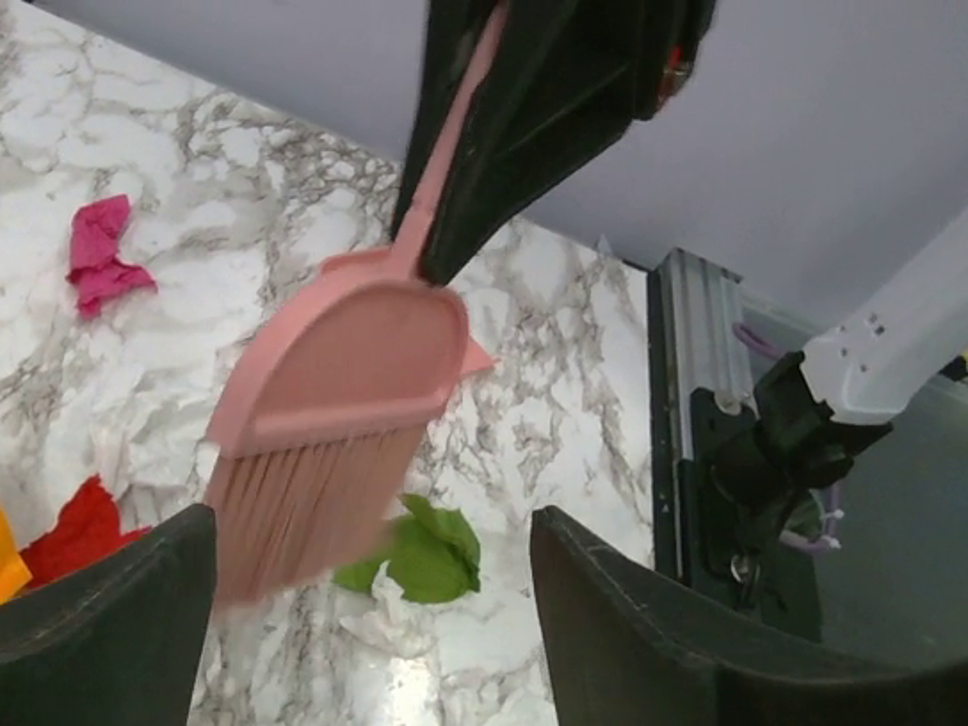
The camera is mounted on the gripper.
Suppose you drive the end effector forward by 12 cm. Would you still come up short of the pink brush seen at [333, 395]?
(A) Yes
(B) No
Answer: B
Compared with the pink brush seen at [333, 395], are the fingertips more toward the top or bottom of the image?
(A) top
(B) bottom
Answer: B
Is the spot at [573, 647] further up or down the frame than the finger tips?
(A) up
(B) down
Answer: B
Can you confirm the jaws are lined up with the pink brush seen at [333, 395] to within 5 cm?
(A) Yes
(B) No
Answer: A
